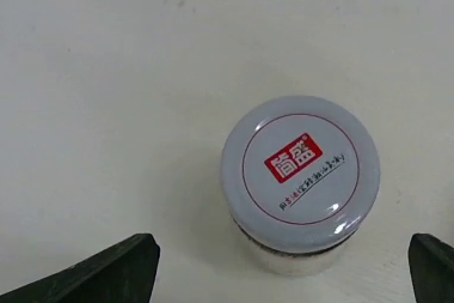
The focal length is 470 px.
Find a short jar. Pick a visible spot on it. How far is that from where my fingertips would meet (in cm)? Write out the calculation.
Where the fingertips would meet: at (281, 245), depth ~ 14.9 cm
Short jar: at (300, 168), depth ~ 17.5 cm
Ahead = object depth - fingertip depth = 17.5 - 14.9 = 2.6 cm
Right of the fingertips ~ 0.6 cm
Down from the fingertips ~ -2.6 cm
Distance = sqrt(ahead**2 + right**2 + down**2) = sqrt(2.6**2 + 0.6**2 + (-2.6)**2) = 3.7 cm
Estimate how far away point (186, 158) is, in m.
0.274
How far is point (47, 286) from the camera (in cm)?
9.9
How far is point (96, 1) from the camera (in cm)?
30.1
